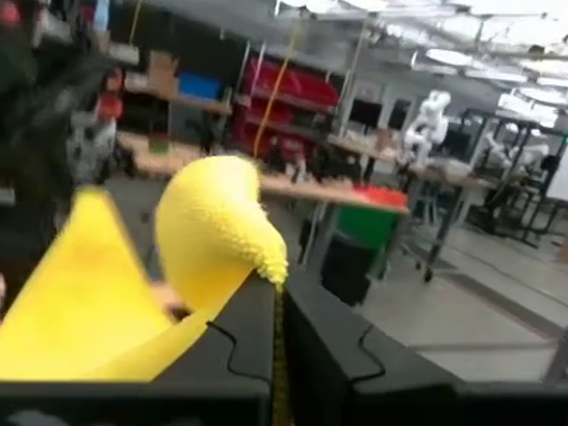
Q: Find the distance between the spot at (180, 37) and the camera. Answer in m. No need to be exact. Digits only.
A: 4.3
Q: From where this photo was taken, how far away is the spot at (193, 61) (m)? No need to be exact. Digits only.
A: 4.3
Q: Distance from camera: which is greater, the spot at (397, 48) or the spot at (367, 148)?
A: spot at (397, 48)
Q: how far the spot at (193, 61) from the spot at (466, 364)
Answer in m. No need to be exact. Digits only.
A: 3.4
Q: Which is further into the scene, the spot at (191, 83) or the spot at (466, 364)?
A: spot at (191, 83)
